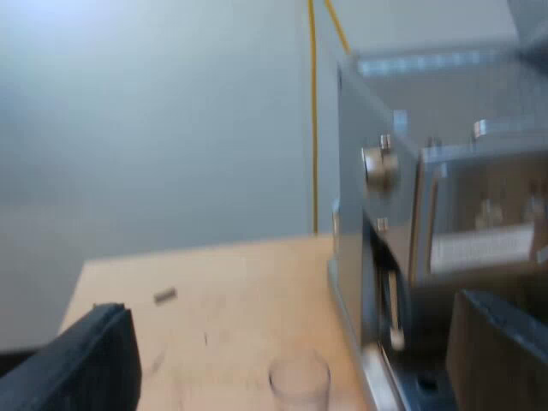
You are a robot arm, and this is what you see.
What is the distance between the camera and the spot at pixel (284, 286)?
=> 0.725 m
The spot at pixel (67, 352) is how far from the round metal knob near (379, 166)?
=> 0.321 m
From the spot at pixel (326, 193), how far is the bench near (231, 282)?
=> 0.601 m
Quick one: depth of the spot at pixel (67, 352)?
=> 0.091 m
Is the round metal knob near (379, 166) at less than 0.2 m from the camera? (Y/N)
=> N
